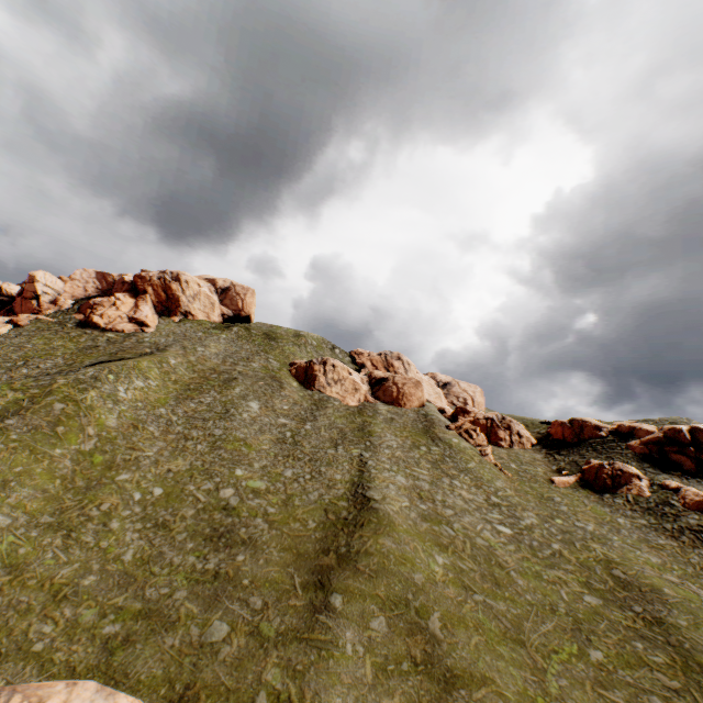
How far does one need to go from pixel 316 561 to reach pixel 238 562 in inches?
206

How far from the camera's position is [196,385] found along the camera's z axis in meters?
50.7

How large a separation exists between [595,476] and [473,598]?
28.8m

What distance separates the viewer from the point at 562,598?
2397 cm

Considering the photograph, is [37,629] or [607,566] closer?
[37,629]

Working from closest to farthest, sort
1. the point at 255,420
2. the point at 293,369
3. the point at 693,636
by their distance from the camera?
the point at 693,636 → the point at 255,420 → the point at 293,369

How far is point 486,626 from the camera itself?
67.9 feet

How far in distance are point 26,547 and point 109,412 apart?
16617 millimetres

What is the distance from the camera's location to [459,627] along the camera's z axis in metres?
20.2

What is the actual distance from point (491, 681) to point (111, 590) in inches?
849

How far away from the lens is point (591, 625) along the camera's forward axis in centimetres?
2172

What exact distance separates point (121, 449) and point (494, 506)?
36.8m

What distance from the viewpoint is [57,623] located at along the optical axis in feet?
60.5

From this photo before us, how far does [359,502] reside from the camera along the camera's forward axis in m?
30.7

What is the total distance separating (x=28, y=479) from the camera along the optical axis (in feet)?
87.0

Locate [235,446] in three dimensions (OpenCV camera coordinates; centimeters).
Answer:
(-1266, 1038, 3841)

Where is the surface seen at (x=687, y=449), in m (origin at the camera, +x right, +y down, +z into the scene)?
(40.07, 11.74, 41.97)

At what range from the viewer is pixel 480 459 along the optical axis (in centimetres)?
4391

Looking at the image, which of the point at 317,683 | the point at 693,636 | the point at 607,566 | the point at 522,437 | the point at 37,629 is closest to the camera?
the point at 317,683

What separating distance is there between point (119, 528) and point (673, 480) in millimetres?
54911

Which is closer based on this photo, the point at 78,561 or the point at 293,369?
the point at 78,561

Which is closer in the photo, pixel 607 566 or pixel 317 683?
pixel 317 683

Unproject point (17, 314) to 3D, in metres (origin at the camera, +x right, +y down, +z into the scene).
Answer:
(-64.05, -7.05, 67.31)
